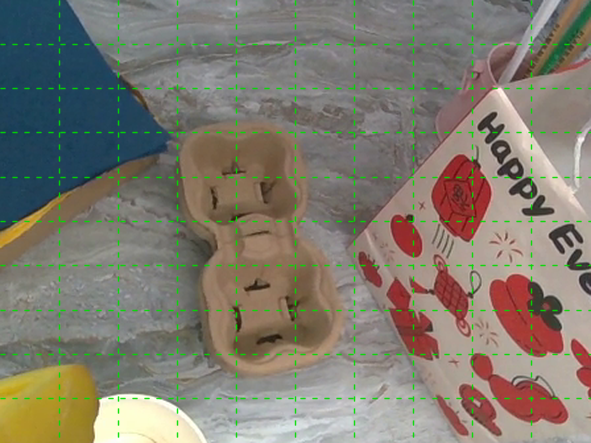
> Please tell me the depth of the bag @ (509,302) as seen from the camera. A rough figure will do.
0.33 meters
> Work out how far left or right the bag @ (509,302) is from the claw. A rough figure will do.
right 0.10 meters
